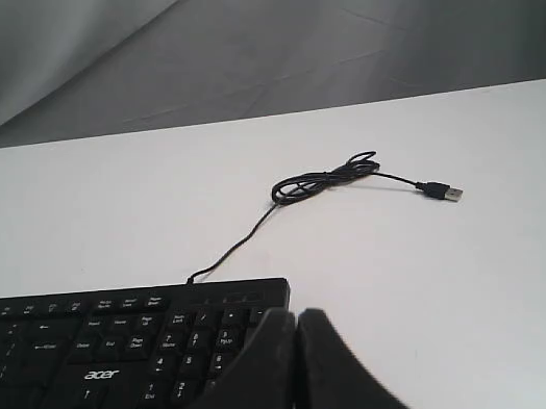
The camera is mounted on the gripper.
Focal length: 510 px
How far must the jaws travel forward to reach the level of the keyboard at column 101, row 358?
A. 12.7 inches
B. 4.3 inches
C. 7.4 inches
C

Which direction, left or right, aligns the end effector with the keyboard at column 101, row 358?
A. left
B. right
A

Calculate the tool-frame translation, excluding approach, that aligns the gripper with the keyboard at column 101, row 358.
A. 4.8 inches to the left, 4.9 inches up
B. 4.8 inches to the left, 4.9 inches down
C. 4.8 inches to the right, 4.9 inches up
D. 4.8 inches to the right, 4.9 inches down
B

